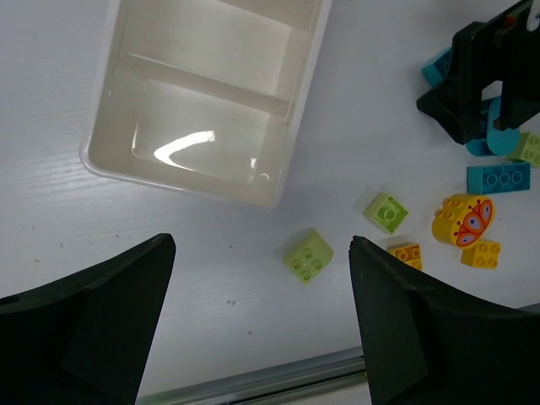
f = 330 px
Prompt: Would a move to the left bring the gripper in line with the small teal brick at (507, 177)? Return a boolean.
Response: false

Prompt: From the tips of the fingers, how far forward along the approach axis is the lime green brick at (312, 255) (millimeters)?
Response: 93 mm

Prompt: 90 mm forward along the gripper axis — would that still leave it short of the small teal brick at (507, 177)? Return a boolean.
Response: true

Prompt: Compute the lateral displacement of the lime green brick at (312, 255) from the center of the fingertips. Measure in millimeters.
Response: 48 mm right

